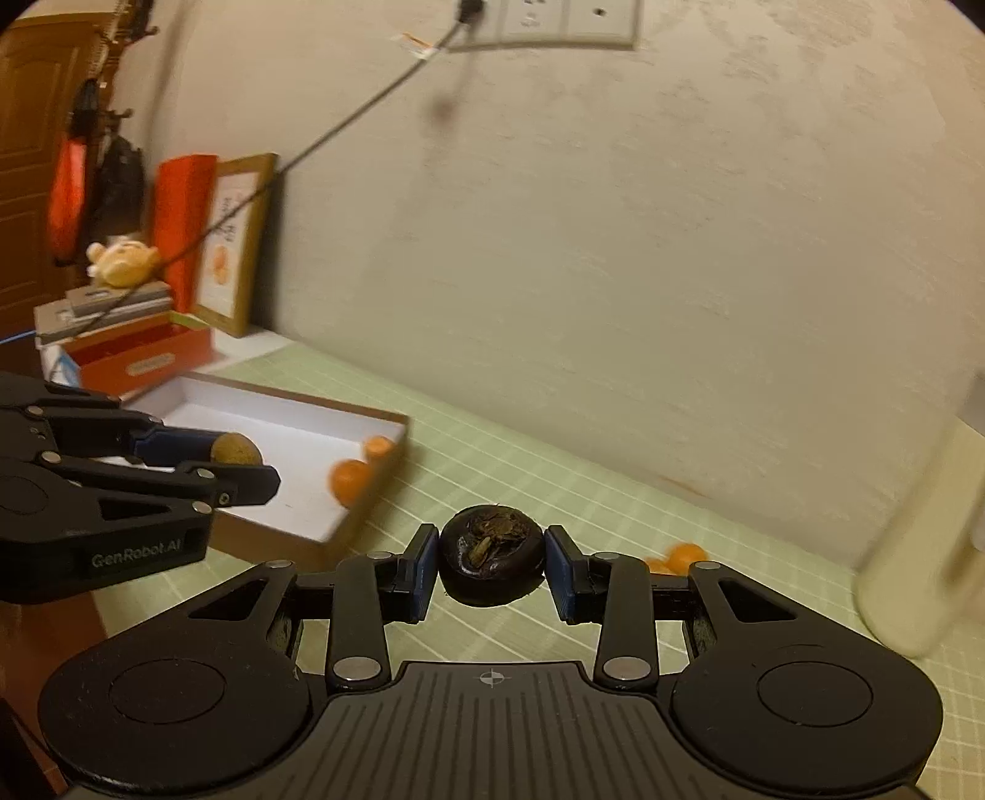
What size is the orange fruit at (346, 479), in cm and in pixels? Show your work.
Physical size ≈ 3.9 cm
Opposite edges: (334, 497), (360, 461)
Apparent size = sqrt((360 - 334)^2 + (497 - 461)^2) = 44 px
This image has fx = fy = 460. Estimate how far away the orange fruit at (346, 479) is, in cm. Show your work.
Depth = focal length * physical size / apparent size = 460 * 3.9 / 44 = 40.8 cm
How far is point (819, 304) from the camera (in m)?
0.364
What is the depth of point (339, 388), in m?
0.603
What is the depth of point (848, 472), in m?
0.389
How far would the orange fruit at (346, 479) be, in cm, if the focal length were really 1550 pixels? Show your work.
Depth = focal length * physical size / apparent size = 1550 * 3.9 / 44 = 137.4 cm
